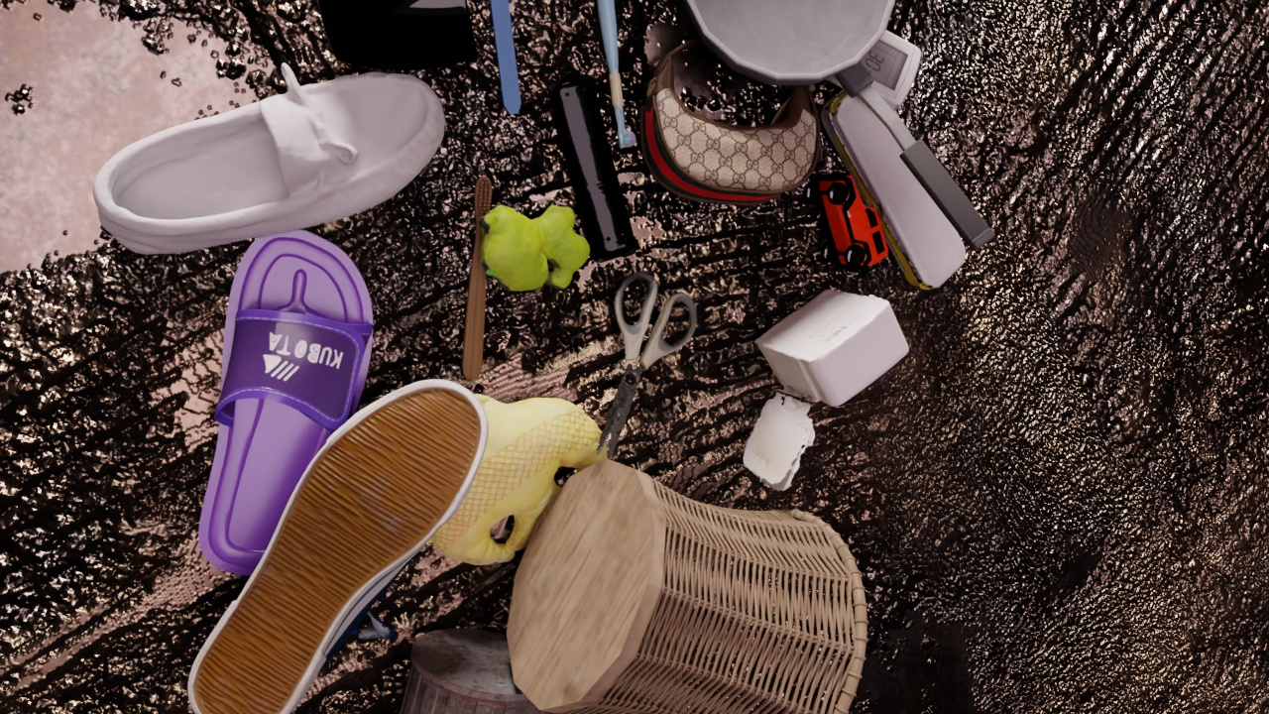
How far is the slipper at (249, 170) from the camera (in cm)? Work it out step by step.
Opposite edges: (96, 204), (441, 104)
Physical size parallel to the image plane ≈ 25.4 cm
Apparent size = √((441 - 96)² + (204 - 104)²) = 359 px
Focal length ≈ 910 px
Depth = focal length · physical size / apparent size = 910 · 25.4 / 359 = 64.4 cm
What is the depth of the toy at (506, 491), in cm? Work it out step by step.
Opposite edges: (548, 397), (496, 563)
Physical size parallel to the image plane ≈ 14.4 cm
Apparent size = √((548 - 496)² + (563 - 397)²) = 174 px
Depth = focal length · physical size / apparent size = 910 · 14.4 / 174 = 75.3 cm
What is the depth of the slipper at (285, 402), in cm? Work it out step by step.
Opposite edges: (294, 230), (250, 572)
Physical size parallel to the image plane ≈ 25.5 cm
Apparent size = √((294 - 250)² + (572 - 230)²) = 345 px
Depth = focal length · physical size / apparent size = 910 · 25.5 / 345 = 67.3 cm
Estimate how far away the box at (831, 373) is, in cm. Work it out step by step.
Opposite edges: (887, 302), (743, 463)
Physical size parallel to the image plane ≈ 19.3 cm
Apparent size = √((887 - 743)² + (463 - 302)²) = 216 px
Depth = focal length · physical size / apparent size = 910 · 19.3 / 216 = 81.3 cm
